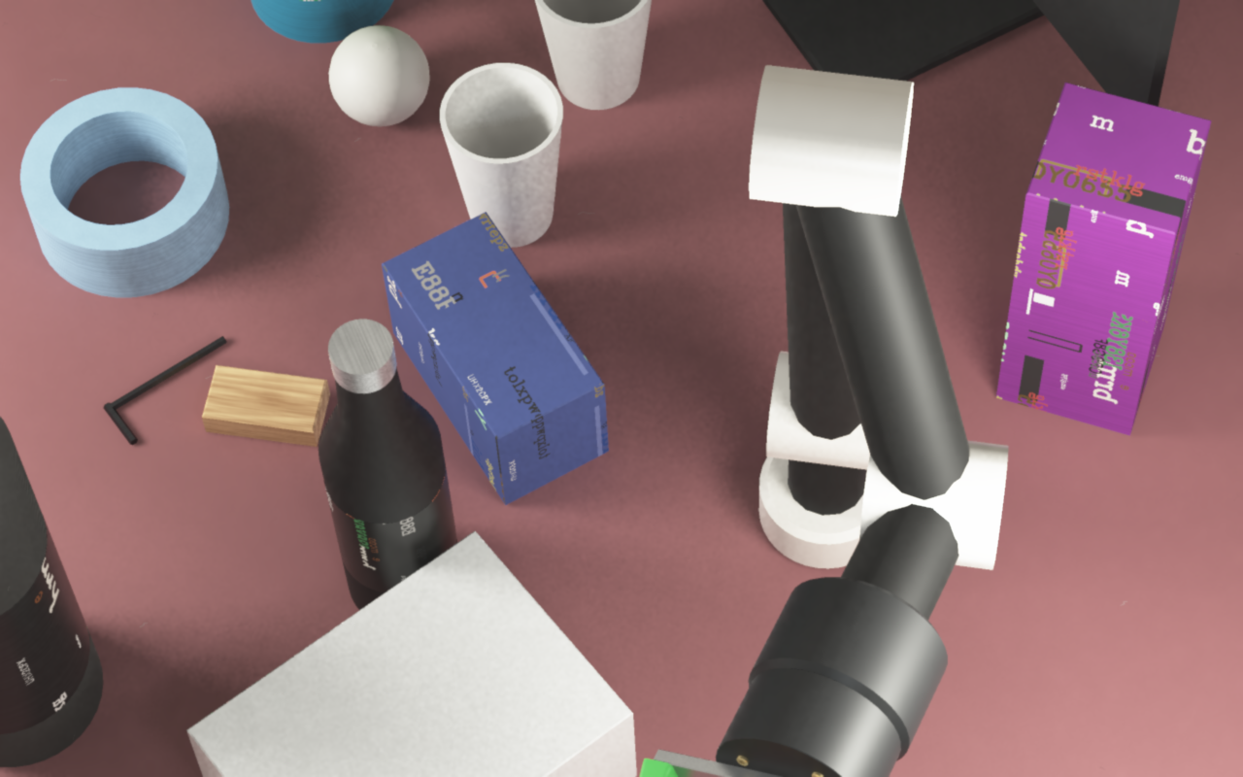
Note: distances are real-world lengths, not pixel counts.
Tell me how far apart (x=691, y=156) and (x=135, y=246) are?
31.7 centimetres

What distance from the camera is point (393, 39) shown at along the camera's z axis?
5.713 feet

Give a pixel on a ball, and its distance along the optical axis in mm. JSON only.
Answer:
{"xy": [379, 76], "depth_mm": 1732}

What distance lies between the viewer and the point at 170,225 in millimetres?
1689

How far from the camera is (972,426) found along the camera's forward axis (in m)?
1.67

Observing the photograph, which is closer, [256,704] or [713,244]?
[256,704]

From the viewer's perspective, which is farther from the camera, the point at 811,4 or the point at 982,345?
the point at 811,4

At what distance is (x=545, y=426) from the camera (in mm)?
1605

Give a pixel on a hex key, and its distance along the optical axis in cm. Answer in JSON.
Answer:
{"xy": [151, 384], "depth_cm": 168.9}

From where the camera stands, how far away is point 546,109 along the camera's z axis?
1.69 meters

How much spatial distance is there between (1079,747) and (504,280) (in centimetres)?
38.3

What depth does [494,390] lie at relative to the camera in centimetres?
160.2

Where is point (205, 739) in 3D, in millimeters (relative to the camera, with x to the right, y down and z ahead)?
(-201, 169, 1502)

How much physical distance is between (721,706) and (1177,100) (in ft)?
1.51

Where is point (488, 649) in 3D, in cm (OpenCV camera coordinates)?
(-6.5, 12.7, 152.2)

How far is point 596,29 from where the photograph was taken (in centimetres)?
169.8

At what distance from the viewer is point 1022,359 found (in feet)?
5.36

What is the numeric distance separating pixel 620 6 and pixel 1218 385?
39.8cm

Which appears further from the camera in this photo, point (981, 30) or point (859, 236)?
point (981, 30)
